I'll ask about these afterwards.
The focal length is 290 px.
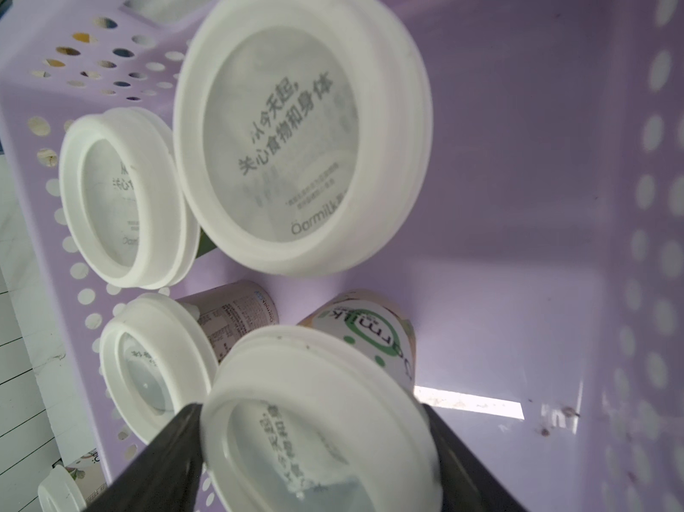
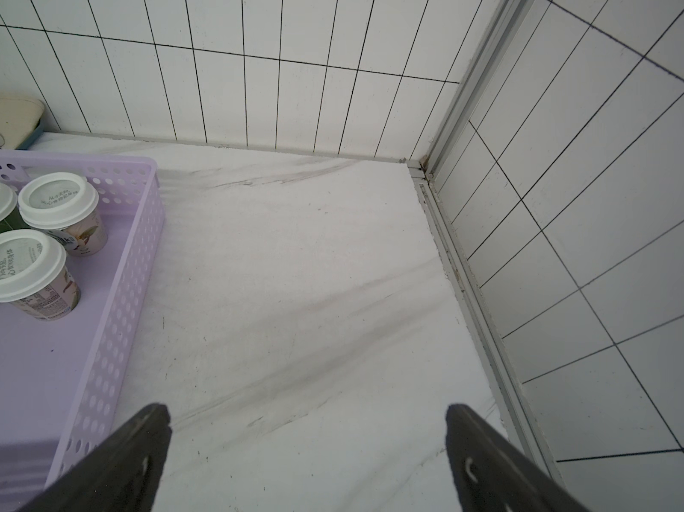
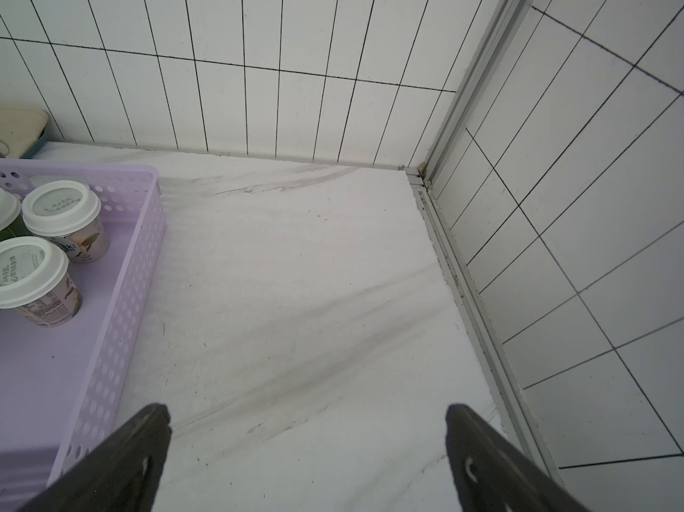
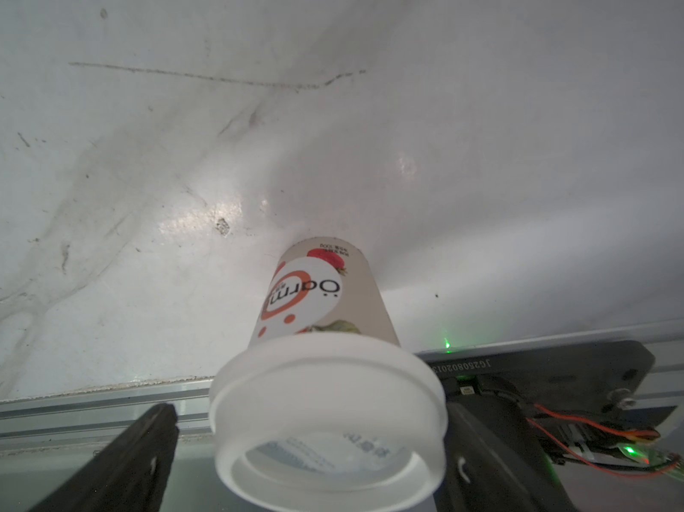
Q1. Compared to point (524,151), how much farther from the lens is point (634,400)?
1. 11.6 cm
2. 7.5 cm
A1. 2.

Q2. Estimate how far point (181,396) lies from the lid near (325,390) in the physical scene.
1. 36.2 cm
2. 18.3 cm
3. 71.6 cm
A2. 2.

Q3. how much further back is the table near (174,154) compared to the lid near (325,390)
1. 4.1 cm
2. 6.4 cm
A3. 1.

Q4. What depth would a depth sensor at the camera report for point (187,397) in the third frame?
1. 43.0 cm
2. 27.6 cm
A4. 2.

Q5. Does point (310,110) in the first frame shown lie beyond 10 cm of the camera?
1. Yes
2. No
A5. 2.

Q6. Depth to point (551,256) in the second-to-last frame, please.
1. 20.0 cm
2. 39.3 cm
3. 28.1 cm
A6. 2.

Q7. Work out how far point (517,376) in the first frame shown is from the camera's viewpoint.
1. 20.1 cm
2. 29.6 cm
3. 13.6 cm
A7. 3.

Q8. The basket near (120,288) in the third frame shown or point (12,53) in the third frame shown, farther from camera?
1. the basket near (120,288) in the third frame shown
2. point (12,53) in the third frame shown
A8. 2.

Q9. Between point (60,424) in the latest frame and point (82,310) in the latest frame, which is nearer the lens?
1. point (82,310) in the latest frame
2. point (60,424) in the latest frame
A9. 1.

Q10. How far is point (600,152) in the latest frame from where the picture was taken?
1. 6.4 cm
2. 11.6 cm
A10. 2.

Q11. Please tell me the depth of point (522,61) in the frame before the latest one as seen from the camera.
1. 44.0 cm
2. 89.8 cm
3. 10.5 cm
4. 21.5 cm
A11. 1.

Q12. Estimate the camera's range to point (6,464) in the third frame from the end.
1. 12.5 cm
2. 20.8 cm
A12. 2.

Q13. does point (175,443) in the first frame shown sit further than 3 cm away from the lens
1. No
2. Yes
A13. 2.

